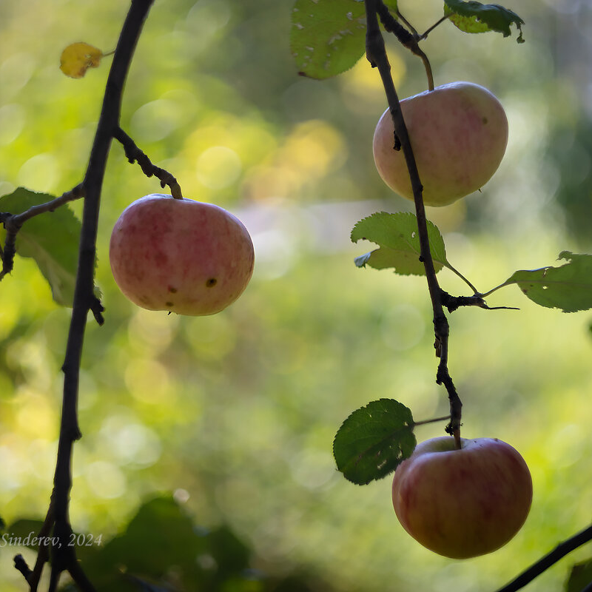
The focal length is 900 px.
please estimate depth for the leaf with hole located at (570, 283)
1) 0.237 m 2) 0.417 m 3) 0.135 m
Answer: 2
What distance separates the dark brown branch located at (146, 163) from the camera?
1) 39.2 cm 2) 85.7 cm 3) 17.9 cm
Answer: 1
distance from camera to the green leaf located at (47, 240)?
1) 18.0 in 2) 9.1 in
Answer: 1
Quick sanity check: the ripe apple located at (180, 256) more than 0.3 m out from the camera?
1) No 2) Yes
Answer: 2
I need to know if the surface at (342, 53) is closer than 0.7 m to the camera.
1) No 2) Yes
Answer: 2
